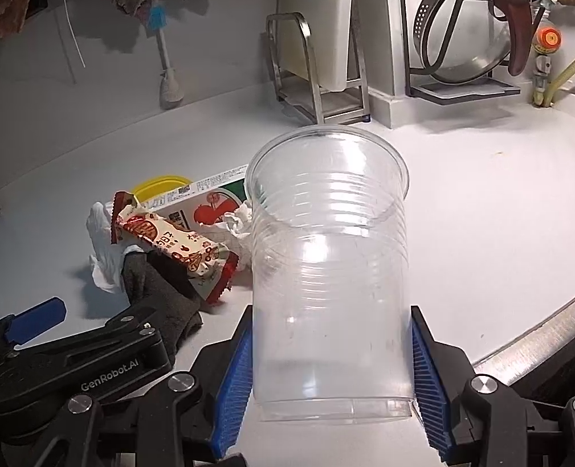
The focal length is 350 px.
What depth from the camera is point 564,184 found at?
0.279 m

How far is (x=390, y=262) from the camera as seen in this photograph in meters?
0.104

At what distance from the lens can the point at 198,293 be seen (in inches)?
9.53

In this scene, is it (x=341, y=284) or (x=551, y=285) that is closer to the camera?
(x=341, y=284)

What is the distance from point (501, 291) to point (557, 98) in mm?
466

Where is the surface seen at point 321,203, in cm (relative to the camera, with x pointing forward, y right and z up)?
(11.0, 1.1, 0.9)

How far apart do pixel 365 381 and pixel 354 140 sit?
8.2cm

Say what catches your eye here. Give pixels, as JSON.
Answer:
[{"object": "clear plastic cup", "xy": [330, 258]}]

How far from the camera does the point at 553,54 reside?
381 millimetres

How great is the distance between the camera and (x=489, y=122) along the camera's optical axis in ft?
1.376

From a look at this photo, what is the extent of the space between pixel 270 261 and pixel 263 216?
0.017 metres

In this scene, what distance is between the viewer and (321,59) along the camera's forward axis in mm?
390

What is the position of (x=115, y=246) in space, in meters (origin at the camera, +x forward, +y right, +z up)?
(0.248, -0.133, -0.009)

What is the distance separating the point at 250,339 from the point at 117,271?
18.9cm

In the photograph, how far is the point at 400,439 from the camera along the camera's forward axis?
0.488ft

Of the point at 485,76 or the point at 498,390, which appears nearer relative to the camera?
the point at 498,390

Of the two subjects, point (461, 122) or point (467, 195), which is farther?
point (461, 122)

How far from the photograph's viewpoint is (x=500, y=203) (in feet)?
0.907
